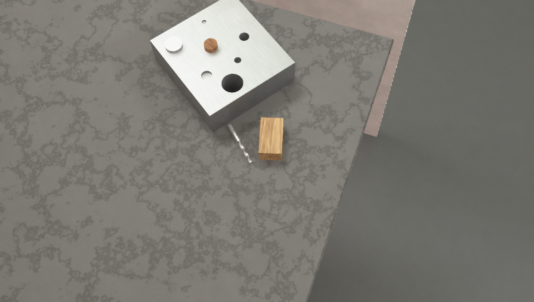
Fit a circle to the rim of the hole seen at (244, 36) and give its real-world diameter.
around 2 cm

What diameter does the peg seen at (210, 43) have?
around 2 cm

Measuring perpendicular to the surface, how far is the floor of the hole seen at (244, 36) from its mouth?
around 2 cm

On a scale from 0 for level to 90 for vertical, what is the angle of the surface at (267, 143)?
around 0 deg

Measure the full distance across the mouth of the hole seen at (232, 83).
around 4 cm

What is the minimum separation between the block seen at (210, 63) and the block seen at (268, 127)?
around 4 cm

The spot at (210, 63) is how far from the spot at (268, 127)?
around 15 cm

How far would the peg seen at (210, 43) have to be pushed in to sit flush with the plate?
around 1 cm

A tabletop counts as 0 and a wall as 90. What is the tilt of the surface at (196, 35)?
around 0 deg

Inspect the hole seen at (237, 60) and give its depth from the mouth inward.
around 1 cm

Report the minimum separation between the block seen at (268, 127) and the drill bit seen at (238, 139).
around 1 cm

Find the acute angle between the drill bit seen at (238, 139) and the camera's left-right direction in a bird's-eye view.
around 62 deg

